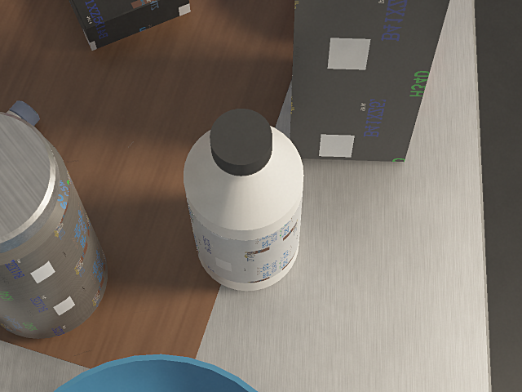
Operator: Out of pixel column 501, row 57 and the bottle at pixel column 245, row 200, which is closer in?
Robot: The bottle at pixel column 245, row 200
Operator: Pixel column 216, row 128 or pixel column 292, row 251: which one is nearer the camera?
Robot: Pixel column 216, row 128
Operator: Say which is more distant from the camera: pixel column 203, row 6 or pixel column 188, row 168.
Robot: Pixel column 203, row 6
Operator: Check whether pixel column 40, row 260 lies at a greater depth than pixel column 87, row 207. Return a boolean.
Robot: False
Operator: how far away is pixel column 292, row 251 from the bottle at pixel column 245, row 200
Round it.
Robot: 9 cm
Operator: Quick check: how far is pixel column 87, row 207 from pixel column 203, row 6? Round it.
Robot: 16 cm
